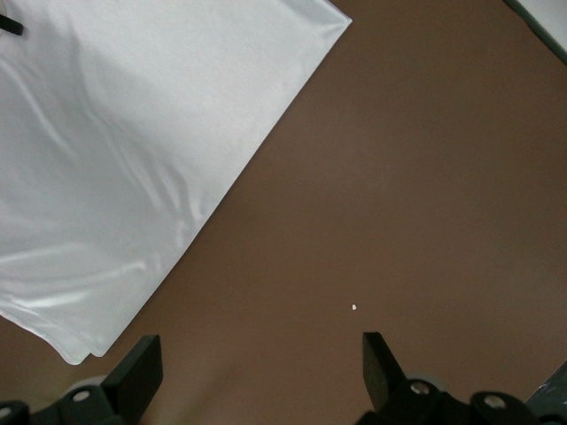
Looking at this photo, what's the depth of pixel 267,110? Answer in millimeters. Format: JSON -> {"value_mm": 519}
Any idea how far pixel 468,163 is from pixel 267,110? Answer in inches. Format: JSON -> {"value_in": 13.6}
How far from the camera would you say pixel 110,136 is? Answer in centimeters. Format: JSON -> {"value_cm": 50.7}
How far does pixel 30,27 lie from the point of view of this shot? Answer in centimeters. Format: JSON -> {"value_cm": 46.4}
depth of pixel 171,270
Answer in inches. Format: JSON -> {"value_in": 22.2}
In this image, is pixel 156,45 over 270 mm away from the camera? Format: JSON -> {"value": true}
